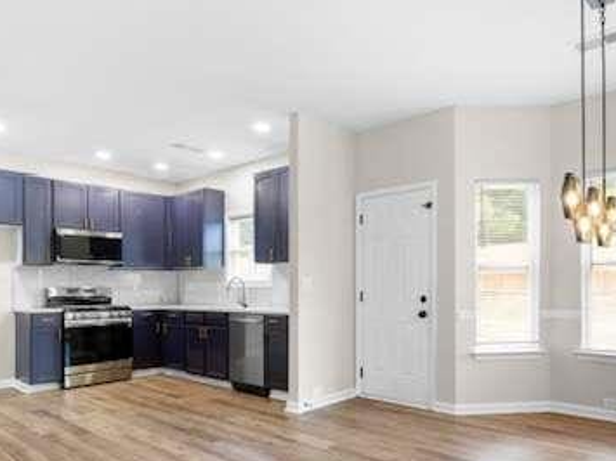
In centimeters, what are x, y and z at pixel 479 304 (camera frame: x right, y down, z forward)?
(166, 71, 450)

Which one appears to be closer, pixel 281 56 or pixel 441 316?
pixel 281 56

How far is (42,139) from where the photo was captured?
579 centimetres

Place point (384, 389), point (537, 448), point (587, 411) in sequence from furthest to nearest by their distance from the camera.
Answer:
point (384, 389)
point (587, 411)
point (537, 448)

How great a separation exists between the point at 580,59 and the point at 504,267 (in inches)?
74.4

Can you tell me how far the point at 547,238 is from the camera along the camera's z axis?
14.5 feet

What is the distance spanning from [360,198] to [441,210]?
1.01m

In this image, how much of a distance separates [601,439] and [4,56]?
5232 mm

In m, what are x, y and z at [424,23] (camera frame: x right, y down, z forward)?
(0.76, -1.31, 3.17)

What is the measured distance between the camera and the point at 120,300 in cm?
704

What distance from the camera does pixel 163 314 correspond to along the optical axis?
22.1ft

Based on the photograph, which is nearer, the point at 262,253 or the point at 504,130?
the point at 504,130

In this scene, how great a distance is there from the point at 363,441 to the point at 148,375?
154 inches

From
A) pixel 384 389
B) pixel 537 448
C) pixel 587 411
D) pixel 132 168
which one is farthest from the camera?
pixel 132 168

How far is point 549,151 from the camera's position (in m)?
4.53

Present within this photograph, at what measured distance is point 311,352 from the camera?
4721 millimetres

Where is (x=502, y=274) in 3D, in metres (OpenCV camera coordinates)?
(1.88, 0.43, 4.52)

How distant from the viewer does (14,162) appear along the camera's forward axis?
6394mm

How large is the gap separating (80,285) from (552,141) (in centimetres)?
592

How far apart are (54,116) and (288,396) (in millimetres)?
3493

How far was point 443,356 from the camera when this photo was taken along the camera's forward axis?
4.46 m

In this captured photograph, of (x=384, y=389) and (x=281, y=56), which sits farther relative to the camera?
(x=384, y=389)

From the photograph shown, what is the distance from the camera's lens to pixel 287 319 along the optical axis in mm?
5071
